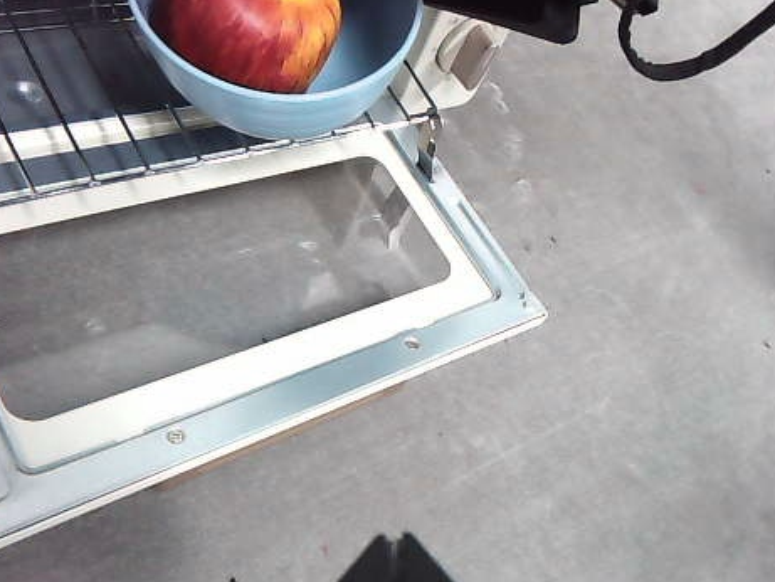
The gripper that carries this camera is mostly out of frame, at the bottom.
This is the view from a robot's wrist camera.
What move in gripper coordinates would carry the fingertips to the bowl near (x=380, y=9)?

left by 8 mm, up by 102 mm and forward by 272 mm

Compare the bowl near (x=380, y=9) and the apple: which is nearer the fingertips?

the apple

